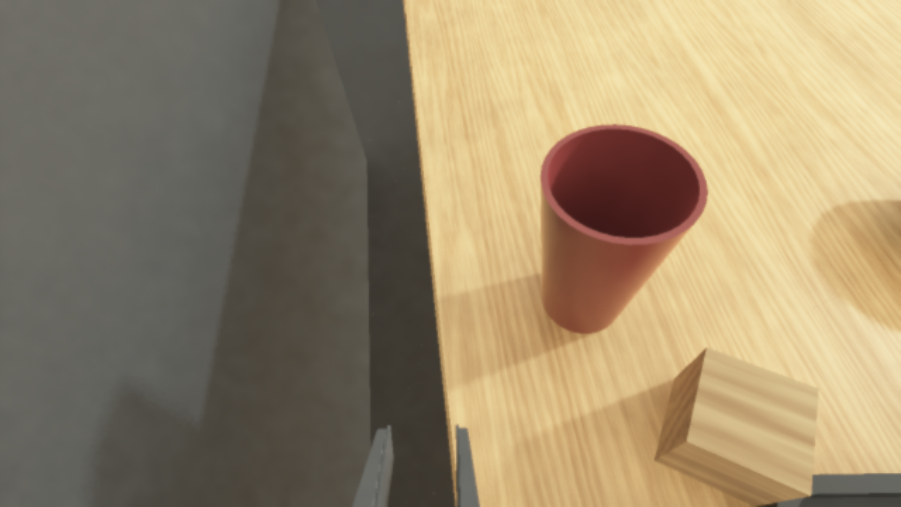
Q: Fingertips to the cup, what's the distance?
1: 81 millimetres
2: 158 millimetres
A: 2
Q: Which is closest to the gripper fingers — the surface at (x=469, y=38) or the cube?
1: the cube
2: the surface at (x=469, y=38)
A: 1
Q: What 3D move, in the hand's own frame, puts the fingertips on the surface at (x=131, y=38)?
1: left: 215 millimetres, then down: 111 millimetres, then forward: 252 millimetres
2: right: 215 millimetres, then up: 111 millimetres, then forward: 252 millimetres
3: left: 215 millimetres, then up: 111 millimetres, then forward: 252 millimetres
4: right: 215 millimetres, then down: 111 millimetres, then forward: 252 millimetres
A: 3
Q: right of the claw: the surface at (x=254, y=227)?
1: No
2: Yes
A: 1
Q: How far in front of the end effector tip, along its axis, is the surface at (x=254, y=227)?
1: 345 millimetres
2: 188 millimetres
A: 1
